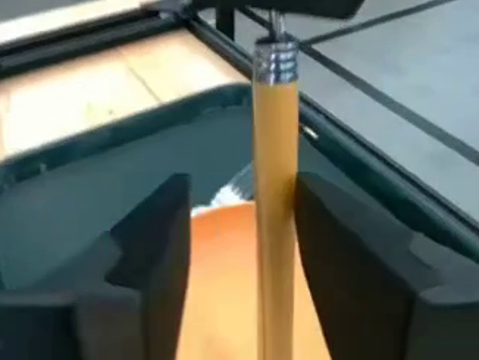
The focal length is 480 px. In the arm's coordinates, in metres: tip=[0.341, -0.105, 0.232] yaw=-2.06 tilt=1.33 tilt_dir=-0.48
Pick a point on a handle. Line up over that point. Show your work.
Handle: at (272, 188)
Where the gripper would land: below the image
Offset right in the image ≈ 0.008 m
Offset up in the image ≈ 0.004 m
Image right, in the arm's axes = (cos(yaw), sin(yaw)) = (cos(-2.06), sin(-2.06)) = (-0.470, -0.883)
Image up, in the arm's axes = (-sin(yaw), cos(yaw)) = (0.883, -0.470)
Move = offset right × image right + offset up × image up = 0.008 × (-0.470, -0.883) + 0.004 × (0.883, -0.470) = (0.000, -0.009) m
New position = tip + move = (0.341, -0.105) + (0.000, -0.009) = (0.341, -0.114) m
Length of the move = √(0.000² + (-0.009)²) = 0.009 m
Lined up to begin with (within 0.02 m)? 0.009 < 0.02, so yes
